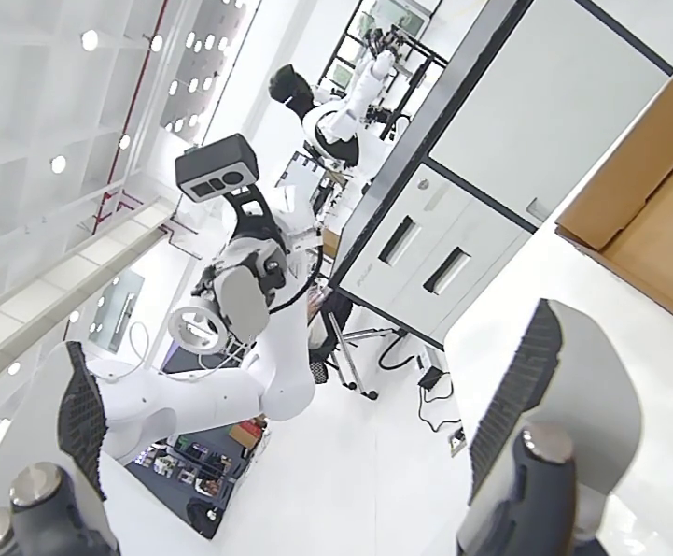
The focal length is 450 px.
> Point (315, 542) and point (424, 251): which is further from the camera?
point (315, 542)
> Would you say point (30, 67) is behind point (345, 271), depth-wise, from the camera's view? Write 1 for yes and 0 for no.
1
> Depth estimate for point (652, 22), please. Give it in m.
2.16
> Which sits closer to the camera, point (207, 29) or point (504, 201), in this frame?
point (504, 201)
